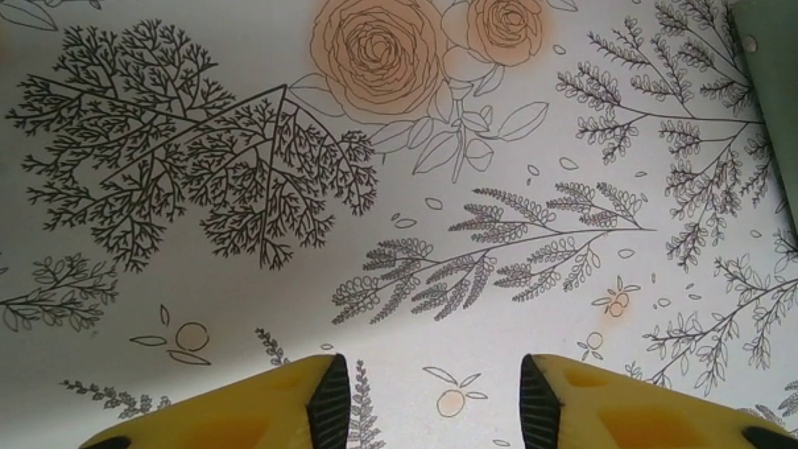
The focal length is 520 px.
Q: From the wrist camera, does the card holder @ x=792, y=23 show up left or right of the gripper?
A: right
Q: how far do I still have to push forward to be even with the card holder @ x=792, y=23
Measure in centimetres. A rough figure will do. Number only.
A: 11
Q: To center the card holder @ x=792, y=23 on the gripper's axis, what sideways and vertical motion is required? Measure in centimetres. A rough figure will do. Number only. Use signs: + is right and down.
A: (12, -5)
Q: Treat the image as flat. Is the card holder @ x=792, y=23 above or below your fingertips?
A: above
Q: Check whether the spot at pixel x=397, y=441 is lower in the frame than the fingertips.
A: yes
